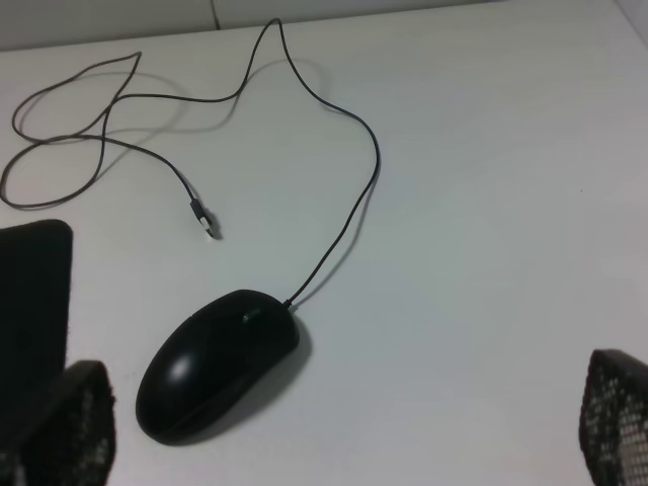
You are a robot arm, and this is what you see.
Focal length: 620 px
Query: Measured from the camera, what are the coordinates of the plug along x right, y down, z forward? Please use inches.
Result: (-3.6, -0.7, 18.6)
Query: In inches, how far is the mouse from the fingertips along x, y and z, given camera axes x right, y down, z forward? Positive values mean it lies in that axis's positive direction from the fingertips.
Result: (-2.6, 1.7, 9.7)
